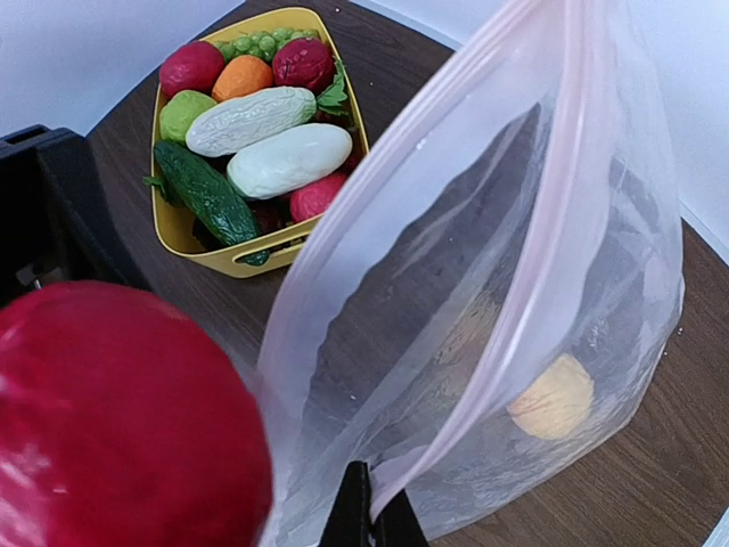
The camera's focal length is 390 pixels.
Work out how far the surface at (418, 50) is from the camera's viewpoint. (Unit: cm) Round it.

50 cm

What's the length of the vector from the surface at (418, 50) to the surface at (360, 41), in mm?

92 mm

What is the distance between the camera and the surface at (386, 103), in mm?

470 mm

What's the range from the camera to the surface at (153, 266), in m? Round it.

0.44 m

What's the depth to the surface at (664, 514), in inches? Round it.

11 in

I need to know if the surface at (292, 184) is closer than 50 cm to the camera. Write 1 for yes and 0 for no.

1

